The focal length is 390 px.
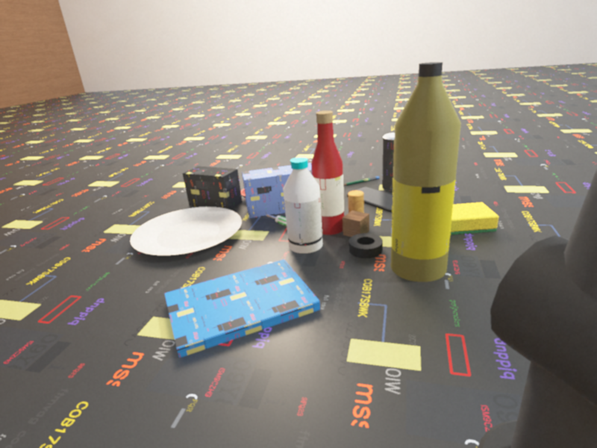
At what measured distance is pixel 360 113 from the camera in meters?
1.962

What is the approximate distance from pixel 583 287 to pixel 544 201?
0.730 meters

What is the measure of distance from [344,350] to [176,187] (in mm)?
796

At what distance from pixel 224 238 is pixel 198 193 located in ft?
0.759

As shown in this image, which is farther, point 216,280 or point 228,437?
point 216,280

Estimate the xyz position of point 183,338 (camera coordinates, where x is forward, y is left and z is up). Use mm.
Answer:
(505, 149, -148)

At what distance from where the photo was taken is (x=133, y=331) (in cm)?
54.8

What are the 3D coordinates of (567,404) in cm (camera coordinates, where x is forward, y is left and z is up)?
(23.6, -16.2, -10.8)

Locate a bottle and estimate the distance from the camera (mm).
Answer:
(328, 175), 721 mm

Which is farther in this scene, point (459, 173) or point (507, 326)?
point (459, 173)

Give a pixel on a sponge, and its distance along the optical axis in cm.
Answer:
(472,219), 72.0 cm

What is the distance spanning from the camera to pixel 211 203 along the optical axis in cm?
93.6

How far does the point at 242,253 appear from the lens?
731mm

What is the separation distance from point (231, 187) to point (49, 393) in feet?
1.834

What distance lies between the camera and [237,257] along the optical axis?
717mm

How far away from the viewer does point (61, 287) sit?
0.672 m

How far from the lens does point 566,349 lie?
216 millimetres

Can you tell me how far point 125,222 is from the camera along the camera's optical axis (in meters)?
0.908

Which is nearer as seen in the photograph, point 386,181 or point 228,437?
point 228,437

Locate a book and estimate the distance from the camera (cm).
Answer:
(237, 305), 56.0 cm
